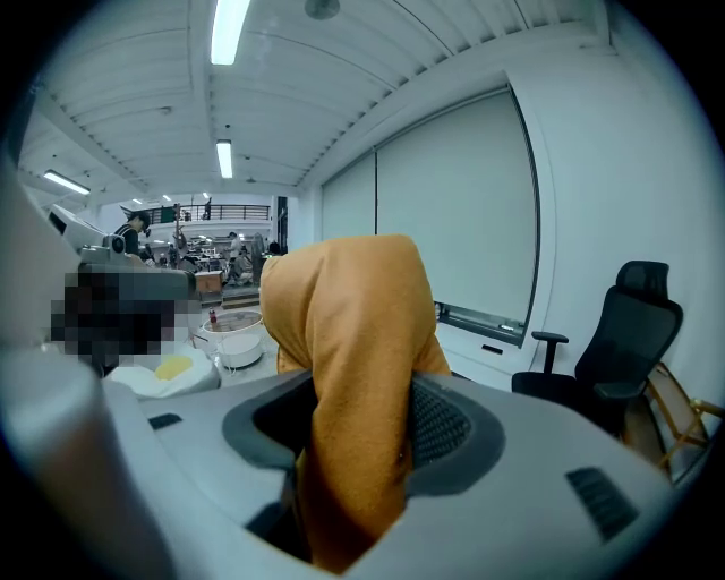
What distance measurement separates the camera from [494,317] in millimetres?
1264

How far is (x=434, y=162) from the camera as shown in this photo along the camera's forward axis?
1370mm

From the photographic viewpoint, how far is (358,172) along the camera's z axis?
2.32 m

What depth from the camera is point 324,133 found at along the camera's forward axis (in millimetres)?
1994

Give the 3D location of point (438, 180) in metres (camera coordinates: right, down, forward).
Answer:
(0.731, -0.983, 1.374)

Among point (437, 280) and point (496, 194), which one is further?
point (437, 280)

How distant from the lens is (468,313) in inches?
58.57

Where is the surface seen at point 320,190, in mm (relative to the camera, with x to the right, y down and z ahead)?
(-857, -2013, 3313)

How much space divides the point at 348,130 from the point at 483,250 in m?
2.41

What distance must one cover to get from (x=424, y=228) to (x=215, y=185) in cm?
425.5

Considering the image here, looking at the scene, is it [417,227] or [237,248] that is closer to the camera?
[417,227]

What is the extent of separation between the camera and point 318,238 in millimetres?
3469

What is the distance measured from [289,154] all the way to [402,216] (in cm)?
240.8

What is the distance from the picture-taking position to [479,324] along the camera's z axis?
137.9 cm

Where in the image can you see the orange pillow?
(346, 323)

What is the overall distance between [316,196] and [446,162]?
2.75m

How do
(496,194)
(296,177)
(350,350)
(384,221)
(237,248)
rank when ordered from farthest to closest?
(237,248)
(296,177)
(384,221)
(496,194)
(350,350)

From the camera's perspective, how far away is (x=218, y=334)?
3.718 ft
